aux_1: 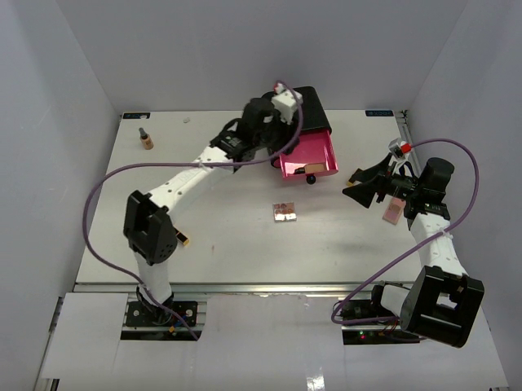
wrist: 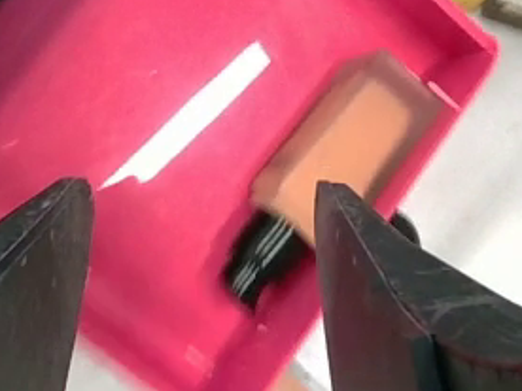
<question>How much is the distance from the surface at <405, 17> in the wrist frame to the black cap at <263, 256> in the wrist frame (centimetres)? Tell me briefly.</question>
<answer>Roughly 10.3 cm.</answer>
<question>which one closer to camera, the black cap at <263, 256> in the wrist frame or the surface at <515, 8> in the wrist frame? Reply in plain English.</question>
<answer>The black cap at <263, 256> in the wrist frame, by the look of it.</answer>
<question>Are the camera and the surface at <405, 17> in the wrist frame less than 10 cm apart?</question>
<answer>no</answer>
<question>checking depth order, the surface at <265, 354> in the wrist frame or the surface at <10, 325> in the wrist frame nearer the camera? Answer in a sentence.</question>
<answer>The surface at <10, 325> in the wrist frame sits closer.</answer>
